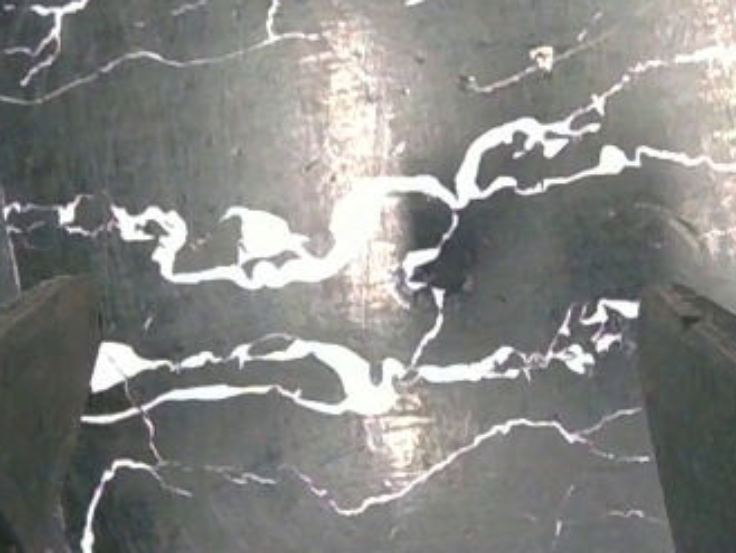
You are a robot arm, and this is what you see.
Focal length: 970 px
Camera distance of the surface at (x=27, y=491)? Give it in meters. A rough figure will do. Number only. 0.13
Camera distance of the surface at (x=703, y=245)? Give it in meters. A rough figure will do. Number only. 0.25
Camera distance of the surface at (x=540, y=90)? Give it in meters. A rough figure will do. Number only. 0.25
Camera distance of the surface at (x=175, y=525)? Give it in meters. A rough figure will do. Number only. 0.30
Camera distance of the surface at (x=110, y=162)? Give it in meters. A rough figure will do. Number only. 0.28
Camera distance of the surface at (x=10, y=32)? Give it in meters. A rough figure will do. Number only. 0.28
